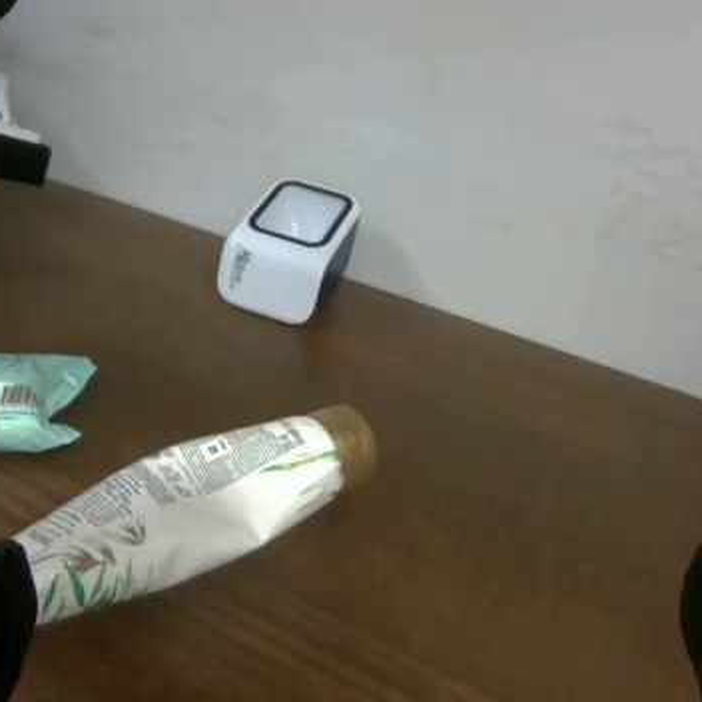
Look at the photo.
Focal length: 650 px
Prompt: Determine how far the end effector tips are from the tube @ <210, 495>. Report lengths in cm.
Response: Estimated at 22.0 centimeters.

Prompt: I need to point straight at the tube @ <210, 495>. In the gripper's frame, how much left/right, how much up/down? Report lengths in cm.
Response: It's 6.6 centimeters left and 12.0 centimeters down in the gripper's frame.

